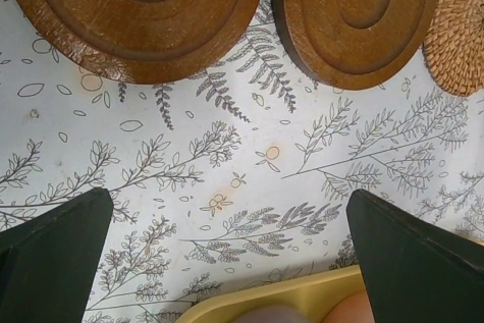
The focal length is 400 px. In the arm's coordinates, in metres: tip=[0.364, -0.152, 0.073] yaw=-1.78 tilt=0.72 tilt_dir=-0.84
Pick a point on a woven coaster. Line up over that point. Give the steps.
Woven coaster: at (478, 24)
Spot straight below the gripper: (173, 150)
Gap right in the image ≈ 0.213 m
Gap up in the image ≈ 0.061 m
Image right, in the arm's axes = (cos(yaw), sin(yaw)) = (cos(-1.78), sin(-1.78)) = (-0.208, -0.978)
Image up, in the arm's axes = (-sin(yaw), cos(yaw)) = (0.978, -0.208)
Move = gap right × image right + gap up × image up = 0.213 × (-0.208, -0.978) + 0.061 × (0.978, -0.208) = (0.015, -0.221) m
Goal = tip + move = (0.364, -0.152) + (0.015, -0.221) = (0.379, -0.373) m
Length of the move = √(0.015² + (-0.221)²) = 0.222 m
Lined up to begin with (within 0.02 m)? 0.222 ≥ 0.02, so no
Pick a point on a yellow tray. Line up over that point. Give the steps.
Yellow tray: at (313, 294)
Spot straight below the gripper: (173, 150)
Gap right in the image ≈ 0.094 m
Gap up in the image ≈ -0.120 m
Image right, in the arm's axes = (cos(yaw), sin(yaw)) = (cos(-1.78), sin(-1.78)) = (-0.208, -0.978)
Image up, in the arm's axes = (-sin(yaw), cos(yaw)) = (0.978, -0.208)
Move = gap right × image right + gap up × image up = 0.094 × (-0.208, -0.978) + (-0.120) × (0.978, -0.208) = (-0.137, -0.067) m
Goal = tip + move = (0.364, -0.152) + (-0.137, -0.067) = (0.227, -0.219) m
Length of the move = √((-0.137)² + (-0.067)²) = 0.153 m
Lined up to begin with (within 0.02 m)? 0.153 ≥ 0.02, so no
